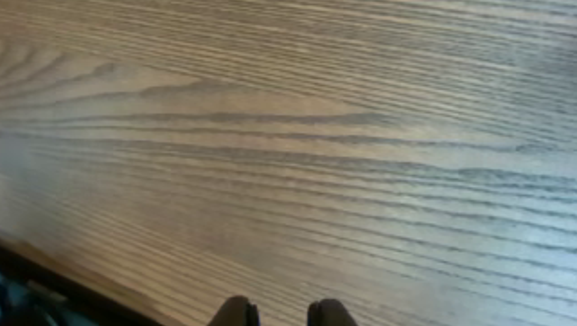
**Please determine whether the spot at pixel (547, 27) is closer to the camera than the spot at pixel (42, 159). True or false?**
true

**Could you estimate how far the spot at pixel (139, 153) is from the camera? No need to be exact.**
39 cm

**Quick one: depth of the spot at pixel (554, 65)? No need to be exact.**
23 cm

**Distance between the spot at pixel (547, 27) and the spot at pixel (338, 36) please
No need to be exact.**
9 cm

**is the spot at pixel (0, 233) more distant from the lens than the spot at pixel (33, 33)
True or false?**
true

